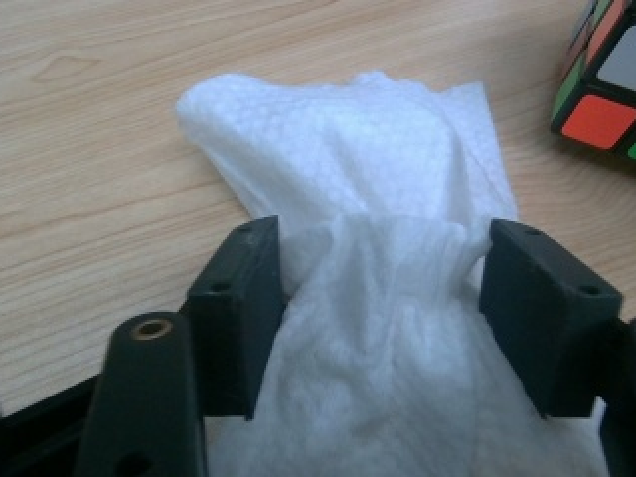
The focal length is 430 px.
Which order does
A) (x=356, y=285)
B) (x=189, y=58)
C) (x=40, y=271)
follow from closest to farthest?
(x=356, y=285)
(x=40, y=271)
(x=189, y=58)

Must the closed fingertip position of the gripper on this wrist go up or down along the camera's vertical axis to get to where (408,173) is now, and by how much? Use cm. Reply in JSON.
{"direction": "up", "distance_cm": 2.1}

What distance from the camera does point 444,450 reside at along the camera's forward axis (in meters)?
0.075

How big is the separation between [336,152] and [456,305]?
0.040 m

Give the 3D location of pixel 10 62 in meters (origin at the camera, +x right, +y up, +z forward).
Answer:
(-0.104, 0.060, 0.152)

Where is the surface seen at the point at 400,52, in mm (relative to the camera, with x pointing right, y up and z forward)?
(30, 67, 154)

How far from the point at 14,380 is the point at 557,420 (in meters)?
0.114

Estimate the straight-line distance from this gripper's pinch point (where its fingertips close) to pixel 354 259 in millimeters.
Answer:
27

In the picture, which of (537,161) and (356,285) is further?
(537,161)

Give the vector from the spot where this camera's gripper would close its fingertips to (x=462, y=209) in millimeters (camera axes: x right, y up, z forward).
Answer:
(15, 14, -21)

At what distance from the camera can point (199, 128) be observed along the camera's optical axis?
9.8 cm

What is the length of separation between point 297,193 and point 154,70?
89mm

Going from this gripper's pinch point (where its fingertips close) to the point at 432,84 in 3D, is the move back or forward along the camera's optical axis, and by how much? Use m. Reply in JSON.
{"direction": "forward", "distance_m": 0.033}

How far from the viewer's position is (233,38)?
158 millimetres

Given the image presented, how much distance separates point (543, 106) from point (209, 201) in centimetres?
11.3

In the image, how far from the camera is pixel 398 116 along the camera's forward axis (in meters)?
0.093

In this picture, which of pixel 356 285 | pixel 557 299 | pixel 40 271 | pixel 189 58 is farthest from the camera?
pixel 189 58

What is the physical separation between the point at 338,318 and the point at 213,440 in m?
0.032

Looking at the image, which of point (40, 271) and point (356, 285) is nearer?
point (356, 285)

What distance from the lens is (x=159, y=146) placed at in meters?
0.133

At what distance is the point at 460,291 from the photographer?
89 mm

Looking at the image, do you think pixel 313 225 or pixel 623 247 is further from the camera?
pixel 623 247

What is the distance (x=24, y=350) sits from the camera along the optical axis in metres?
0.104

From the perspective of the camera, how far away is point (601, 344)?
64 millimetres

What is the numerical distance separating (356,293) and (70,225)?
0.083 metres

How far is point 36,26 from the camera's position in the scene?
0.529 ft

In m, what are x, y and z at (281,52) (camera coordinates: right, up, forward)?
(-0.013, 0.066, 0.154)
